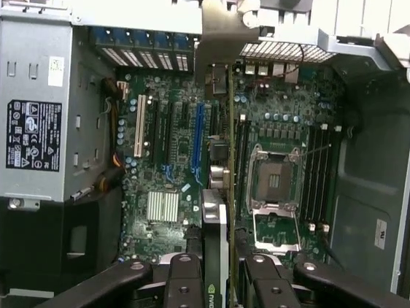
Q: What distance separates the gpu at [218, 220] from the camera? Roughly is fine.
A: roughly 5 inches
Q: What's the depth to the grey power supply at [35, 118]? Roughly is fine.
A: roughly 10 inches
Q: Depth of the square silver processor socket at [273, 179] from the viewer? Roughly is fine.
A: roughly 17 inches
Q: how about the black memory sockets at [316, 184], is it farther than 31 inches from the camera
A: nope
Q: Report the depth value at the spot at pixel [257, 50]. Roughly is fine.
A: roughly 13 inches
